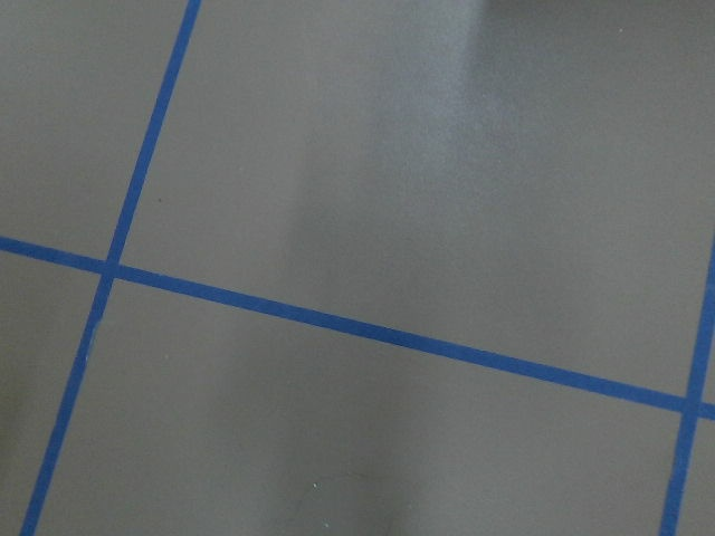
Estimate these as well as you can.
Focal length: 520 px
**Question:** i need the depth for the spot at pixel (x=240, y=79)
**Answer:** The camera is 37.5 centimetres from the spot at pixel (x=240, y=79).

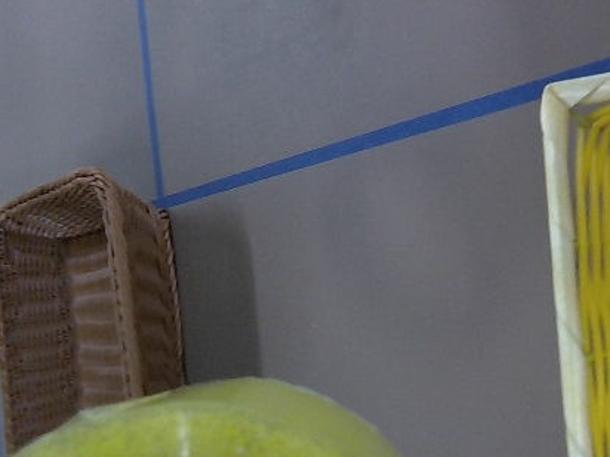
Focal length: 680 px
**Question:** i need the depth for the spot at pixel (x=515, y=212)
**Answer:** The camera is 36.4 centimetres from the spot at pixel (x=515, y=212).

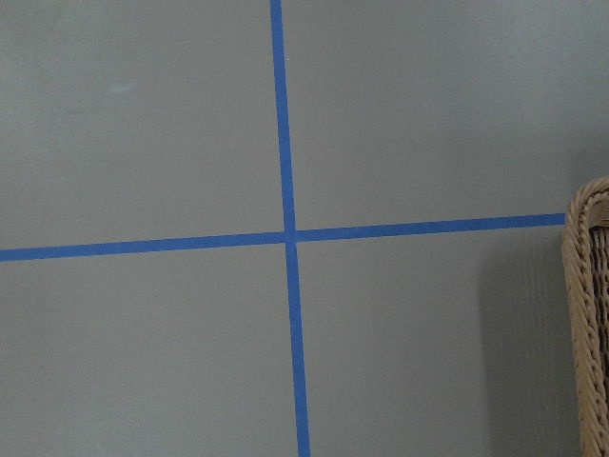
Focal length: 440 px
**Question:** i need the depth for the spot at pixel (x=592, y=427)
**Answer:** The camera is 31.3 centimetres from the spot at pixel (x=592, y=427).

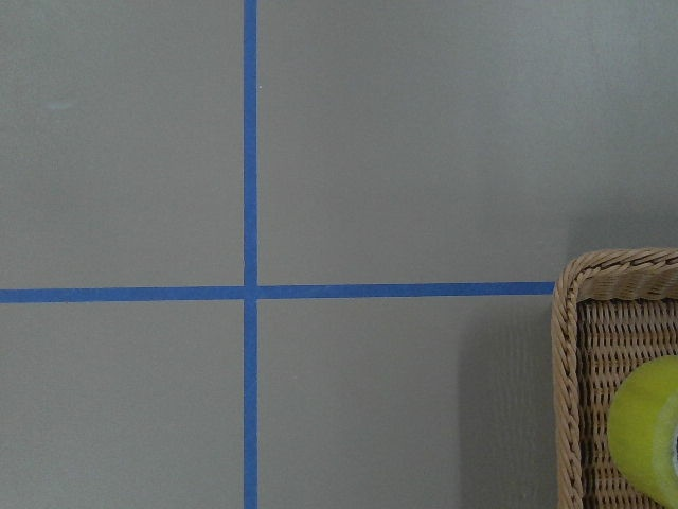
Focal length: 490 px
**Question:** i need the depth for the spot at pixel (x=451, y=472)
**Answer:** The camera is 38.1 centimetres from the spot at pixel (x=451, y=472).

